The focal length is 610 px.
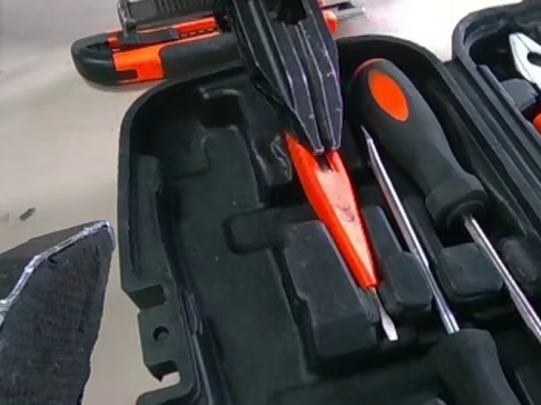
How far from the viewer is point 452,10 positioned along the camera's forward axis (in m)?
0.32

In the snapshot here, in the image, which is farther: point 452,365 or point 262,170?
point 262,170

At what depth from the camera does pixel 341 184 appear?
0.23 meters

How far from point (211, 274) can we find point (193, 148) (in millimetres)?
61

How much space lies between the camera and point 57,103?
1.013 ft

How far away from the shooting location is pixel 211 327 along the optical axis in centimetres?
21.2

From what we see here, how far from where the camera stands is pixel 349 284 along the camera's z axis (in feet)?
0.66

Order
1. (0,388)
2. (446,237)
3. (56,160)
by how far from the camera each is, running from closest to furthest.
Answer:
(0,388) < (446,237) < (56,160)

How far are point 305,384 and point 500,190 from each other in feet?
0.32

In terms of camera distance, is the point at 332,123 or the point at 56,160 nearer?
the point at 332,123

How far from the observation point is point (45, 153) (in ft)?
0.94

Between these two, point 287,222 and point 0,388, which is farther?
point 287,222

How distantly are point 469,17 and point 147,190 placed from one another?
0.16 meters

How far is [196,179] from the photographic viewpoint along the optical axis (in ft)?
0.82

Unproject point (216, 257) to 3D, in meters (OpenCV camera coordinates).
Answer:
(-0.020, 0.020, 0.230)

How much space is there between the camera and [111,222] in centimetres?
25.7

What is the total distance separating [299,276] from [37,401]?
0.14 metres

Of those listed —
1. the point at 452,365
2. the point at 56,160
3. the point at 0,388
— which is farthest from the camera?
the point at 56,160

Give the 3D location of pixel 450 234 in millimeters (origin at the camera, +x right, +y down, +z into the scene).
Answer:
(64, 11, 218)

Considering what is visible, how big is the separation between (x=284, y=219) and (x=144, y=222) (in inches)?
2.09

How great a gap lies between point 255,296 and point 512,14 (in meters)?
0.18

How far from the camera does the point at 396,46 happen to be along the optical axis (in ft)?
0.88

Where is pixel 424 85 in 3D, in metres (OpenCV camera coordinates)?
(0.066, -0.051, 0.260)
